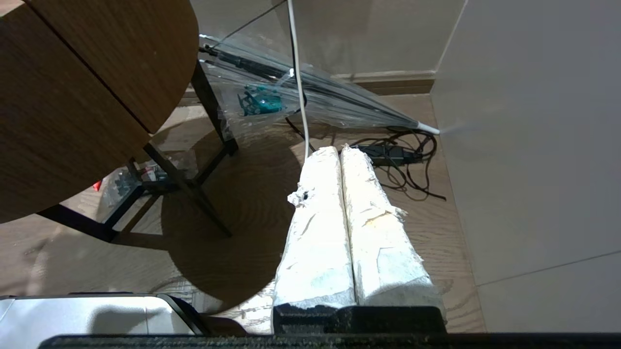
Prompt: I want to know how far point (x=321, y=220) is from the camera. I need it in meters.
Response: 0.090 meters

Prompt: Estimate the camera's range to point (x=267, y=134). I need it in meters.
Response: 0.819 meters

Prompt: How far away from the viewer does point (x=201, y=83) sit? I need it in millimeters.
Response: 584 millimeters

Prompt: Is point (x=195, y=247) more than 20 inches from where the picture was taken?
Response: yep

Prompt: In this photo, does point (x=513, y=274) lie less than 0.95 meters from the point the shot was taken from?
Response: yep

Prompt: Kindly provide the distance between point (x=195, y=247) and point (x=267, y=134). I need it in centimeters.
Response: 33.2 centimeters

